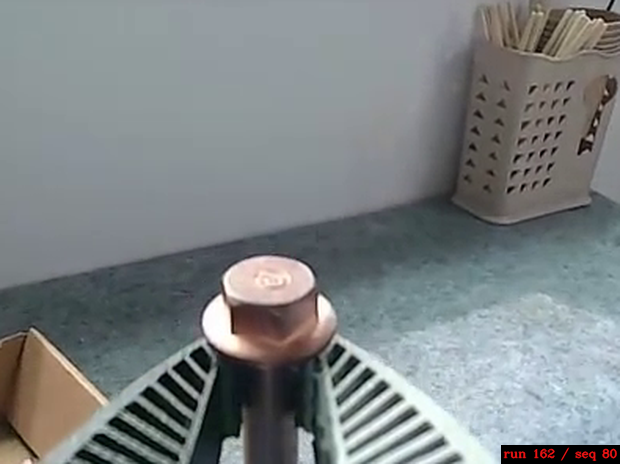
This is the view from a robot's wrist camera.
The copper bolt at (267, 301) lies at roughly 0.115 metres from the camera.
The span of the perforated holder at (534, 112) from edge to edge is 0.138 metres.
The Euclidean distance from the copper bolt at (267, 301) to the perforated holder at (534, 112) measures 0.565 metres.
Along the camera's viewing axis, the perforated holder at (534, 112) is 0.624 metres out.
